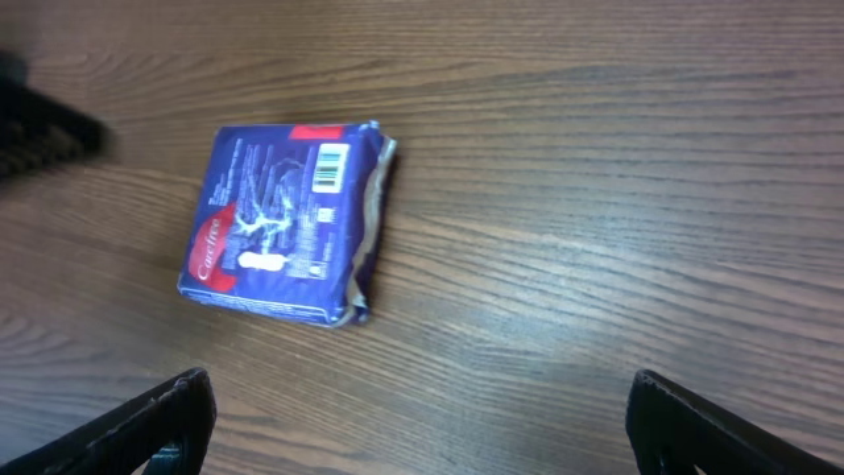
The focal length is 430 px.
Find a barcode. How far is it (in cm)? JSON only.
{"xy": [332, 153], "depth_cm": 26.8}
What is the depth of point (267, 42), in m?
0.388
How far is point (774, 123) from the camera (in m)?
0.246
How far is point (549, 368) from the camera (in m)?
0.256
